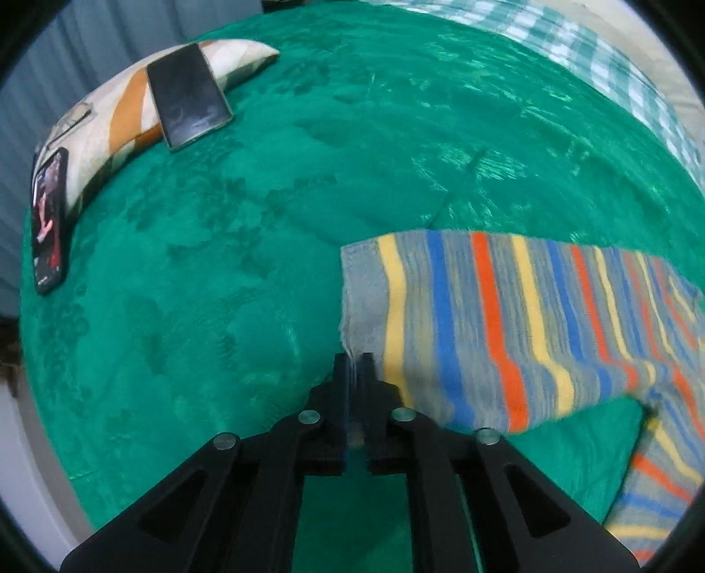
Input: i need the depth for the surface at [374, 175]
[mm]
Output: Around 161 mm.
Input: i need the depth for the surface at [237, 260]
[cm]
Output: Around 14.3 cm.
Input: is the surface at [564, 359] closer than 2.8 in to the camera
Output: Nope.
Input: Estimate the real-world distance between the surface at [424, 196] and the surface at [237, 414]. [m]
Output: Around 0.158 m.
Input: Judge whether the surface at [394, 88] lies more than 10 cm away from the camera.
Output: Yep.
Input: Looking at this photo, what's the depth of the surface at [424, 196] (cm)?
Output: Around 15.3 cm.
